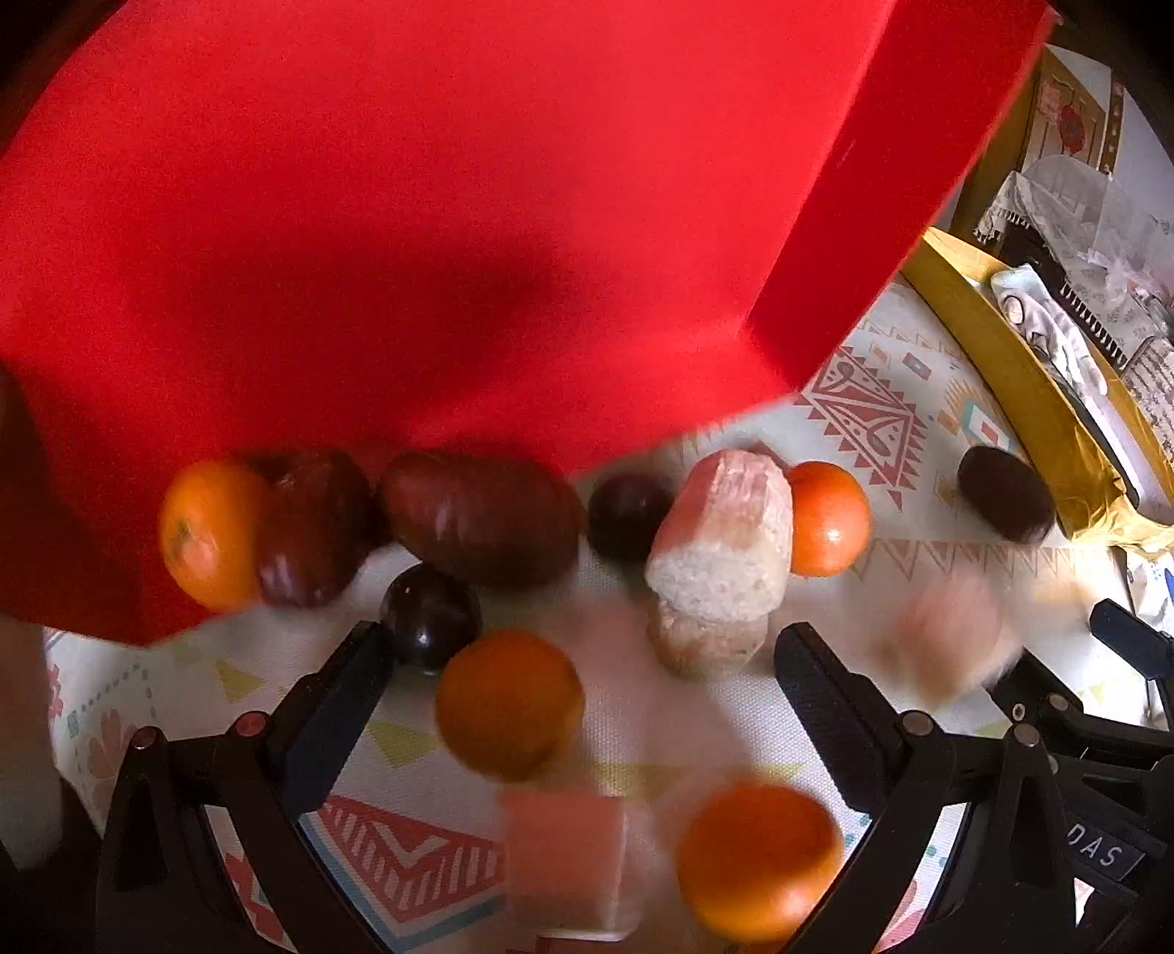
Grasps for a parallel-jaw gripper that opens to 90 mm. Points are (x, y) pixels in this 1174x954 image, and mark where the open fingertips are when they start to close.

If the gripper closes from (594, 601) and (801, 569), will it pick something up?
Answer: Yes

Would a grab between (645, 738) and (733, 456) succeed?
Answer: Yes

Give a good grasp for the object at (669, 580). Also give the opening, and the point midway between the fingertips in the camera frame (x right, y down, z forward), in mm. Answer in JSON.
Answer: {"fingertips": [[568, 567], [821, 580]], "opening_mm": 67, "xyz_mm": [29, 20, 109]}

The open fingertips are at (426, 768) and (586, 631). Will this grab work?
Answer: Yes

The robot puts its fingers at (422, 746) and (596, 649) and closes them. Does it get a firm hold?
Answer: Yes

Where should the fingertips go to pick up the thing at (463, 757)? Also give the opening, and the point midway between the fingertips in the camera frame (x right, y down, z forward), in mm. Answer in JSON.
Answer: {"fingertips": [[488, 805], [559, 630]], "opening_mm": 47, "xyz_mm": [-14, 52, 95]}

